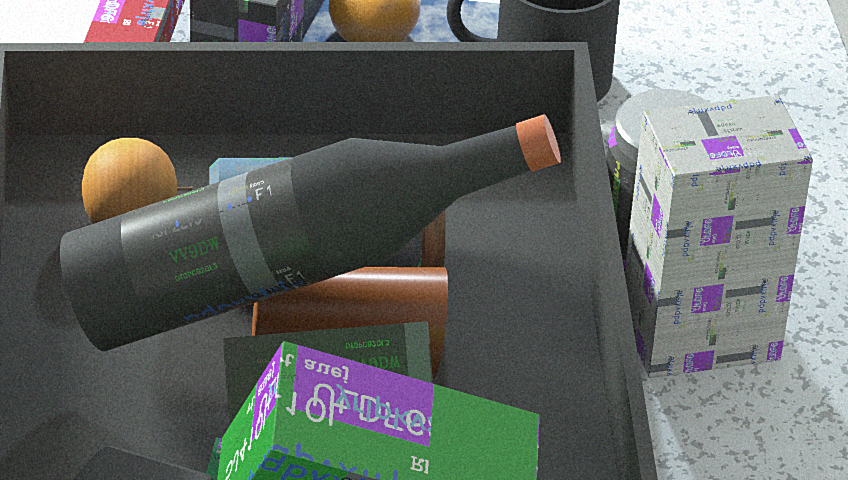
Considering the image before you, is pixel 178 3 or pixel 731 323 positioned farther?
pixel 178 3

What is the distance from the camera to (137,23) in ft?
6.942

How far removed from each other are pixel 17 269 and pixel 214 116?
0.189m

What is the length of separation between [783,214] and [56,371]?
460 mm

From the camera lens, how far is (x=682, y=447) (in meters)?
1.872

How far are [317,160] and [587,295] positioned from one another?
0.832ft

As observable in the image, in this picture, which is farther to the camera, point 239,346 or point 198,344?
point 198,344

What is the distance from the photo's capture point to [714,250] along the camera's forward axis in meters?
1.857

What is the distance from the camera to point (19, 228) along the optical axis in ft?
6.553

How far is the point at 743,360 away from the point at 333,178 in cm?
31.2

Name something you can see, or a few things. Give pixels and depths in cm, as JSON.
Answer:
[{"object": "box", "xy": [715, 234], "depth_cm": 184.9}]

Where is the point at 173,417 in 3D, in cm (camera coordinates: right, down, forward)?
(-15.4, 10.9, 186.9)

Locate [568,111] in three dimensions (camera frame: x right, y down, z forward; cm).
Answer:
(9.9, -8.8, 208.5)

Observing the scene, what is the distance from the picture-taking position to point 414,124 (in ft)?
6.838

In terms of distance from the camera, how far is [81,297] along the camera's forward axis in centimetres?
181.5

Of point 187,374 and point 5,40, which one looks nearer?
point 187,374

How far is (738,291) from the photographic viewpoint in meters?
1.885

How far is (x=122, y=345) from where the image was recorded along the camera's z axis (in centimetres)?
184.9
